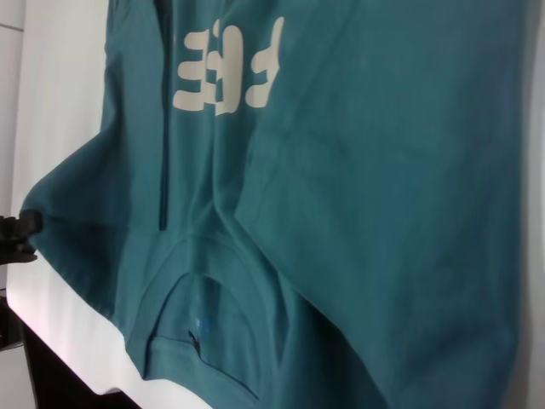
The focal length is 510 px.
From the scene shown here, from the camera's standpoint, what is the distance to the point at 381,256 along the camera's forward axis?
0.719 feet

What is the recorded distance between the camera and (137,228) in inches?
16.89

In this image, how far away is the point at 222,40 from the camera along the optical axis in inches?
12.16

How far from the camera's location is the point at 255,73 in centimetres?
30.8

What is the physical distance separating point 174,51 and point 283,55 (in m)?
0.129

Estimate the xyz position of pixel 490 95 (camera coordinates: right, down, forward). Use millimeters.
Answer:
(77, -40, 189)

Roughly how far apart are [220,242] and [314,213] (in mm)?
98

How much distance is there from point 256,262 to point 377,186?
0.097 m

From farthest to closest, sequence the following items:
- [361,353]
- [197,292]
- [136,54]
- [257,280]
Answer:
[136,54] > [197,292] > [257,280] > [361,353]

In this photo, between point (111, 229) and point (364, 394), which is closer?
point (364, 394)

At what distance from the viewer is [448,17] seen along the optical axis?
20.4cm

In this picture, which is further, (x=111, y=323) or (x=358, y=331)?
(x=111, y=323)

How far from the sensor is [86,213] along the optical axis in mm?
471

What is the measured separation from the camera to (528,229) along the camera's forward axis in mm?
187

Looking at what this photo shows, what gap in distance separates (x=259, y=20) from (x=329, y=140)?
10.1cm

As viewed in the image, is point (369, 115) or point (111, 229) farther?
point (111, 229)

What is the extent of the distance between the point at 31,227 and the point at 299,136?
1.006 ft

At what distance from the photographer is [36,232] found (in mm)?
461

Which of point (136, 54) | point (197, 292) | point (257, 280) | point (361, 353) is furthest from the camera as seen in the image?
point (136, 54)

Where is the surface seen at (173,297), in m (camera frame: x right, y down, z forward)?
(-0.077, 0.067, 0.381)

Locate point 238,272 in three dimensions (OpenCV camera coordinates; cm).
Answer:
(-2.4, 4.0, 31.4)

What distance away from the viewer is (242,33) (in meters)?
0.307

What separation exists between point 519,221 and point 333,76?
0.109m
